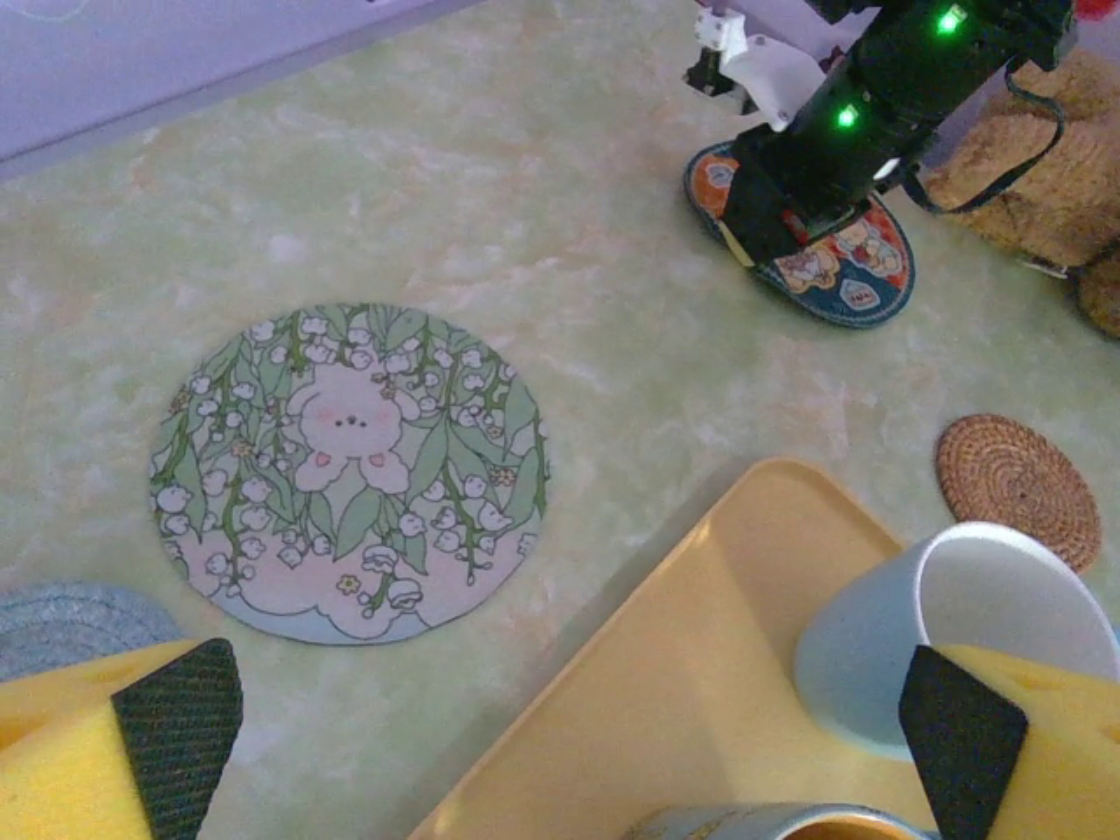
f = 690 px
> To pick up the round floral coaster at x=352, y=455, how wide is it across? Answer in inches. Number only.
7
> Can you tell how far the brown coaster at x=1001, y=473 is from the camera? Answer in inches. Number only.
16
